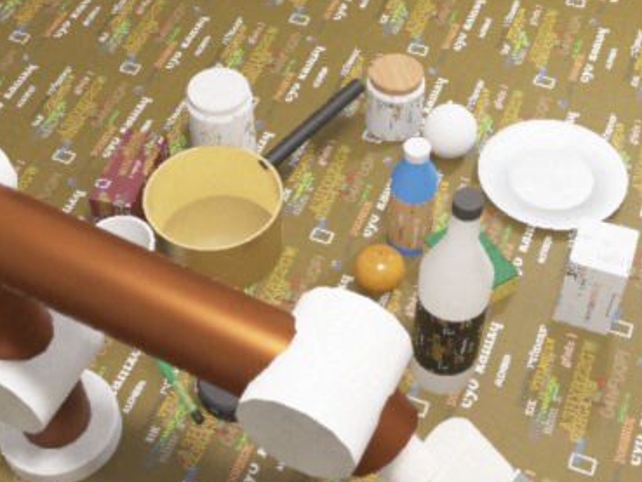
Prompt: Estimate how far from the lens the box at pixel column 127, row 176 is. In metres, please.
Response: about 1.31 meters

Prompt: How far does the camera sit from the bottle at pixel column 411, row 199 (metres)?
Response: about 1.24 meters

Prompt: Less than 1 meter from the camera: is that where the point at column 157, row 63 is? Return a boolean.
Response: false

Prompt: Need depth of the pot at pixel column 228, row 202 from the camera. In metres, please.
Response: about 1.38 meters

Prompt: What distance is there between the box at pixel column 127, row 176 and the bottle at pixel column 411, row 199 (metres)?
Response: about 0.36 meters

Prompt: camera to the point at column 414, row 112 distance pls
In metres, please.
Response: about 1.42 meters

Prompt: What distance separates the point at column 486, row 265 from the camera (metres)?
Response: about 1.06 meters

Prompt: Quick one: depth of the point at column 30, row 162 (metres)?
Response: about 1.44 meters

